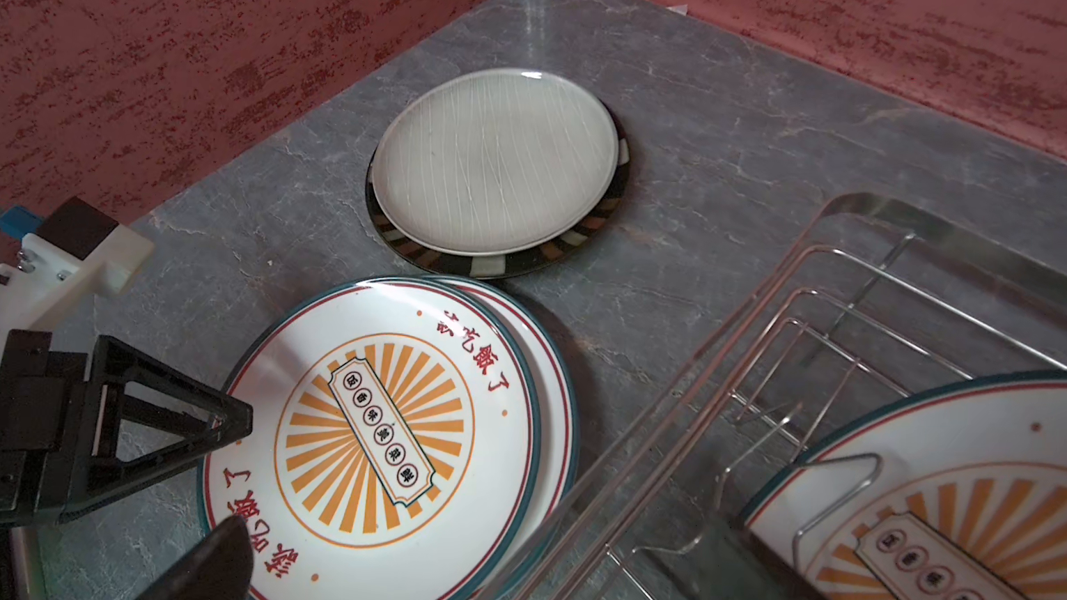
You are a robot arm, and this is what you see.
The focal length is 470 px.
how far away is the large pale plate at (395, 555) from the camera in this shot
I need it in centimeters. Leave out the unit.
25.6

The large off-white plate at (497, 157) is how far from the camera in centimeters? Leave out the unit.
41.1

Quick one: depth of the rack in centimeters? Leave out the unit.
30.6

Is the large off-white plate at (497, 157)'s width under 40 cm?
yes

